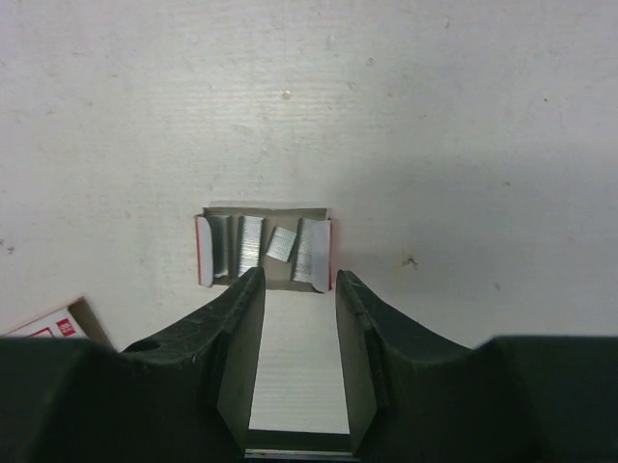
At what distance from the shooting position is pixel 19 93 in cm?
20.1

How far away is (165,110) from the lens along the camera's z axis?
0.20m

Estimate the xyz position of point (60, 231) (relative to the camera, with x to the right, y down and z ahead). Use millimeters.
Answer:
(-141, 0, 215)

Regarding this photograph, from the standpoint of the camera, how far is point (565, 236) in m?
0.19

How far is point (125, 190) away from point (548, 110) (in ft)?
0.71

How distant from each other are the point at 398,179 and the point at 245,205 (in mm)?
79

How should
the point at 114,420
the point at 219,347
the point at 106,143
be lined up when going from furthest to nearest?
1. the point at 106,143
2. the point at 219,347
3. the point at 114,420

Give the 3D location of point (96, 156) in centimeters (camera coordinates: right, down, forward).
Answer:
(-11.4, -4.0, 20.4)

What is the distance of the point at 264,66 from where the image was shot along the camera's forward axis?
7.30 inches

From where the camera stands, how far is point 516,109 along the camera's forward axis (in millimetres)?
177

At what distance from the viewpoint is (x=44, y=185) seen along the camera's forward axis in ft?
0.69

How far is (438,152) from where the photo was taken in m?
0.18

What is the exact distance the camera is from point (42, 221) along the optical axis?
21.5cm

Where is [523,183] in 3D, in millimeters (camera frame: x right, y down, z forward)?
(105, -23, 183)

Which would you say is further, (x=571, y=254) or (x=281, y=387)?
(x=281, y=387)

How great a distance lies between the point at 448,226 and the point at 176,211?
14.3 centimetres

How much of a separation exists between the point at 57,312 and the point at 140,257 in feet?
0.20

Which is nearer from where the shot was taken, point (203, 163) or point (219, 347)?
point (219, 347)

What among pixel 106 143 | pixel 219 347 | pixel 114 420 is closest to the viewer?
pixel 114 420

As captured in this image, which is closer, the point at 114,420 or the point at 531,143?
the point at 114,420

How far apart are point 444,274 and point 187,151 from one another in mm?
148

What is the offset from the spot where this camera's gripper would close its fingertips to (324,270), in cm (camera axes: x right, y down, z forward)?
(1.2, 0.3, 5.3)

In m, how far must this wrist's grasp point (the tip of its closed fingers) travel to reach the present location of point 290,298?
0.06

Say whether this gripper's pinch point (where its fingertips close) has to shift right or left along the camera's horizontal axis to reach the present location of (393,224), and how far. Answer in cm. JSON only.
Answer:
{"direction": "right", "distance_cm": 4.7}

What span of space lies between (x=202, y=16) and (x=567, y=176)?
19.3 centimetres

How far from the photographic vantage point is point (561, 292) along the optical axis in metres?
0.19

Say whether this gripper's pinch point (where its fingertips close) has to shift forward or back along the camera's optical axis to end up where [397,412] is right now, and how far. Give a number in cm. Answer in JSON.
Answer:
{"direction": "back", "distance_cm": 9.0}
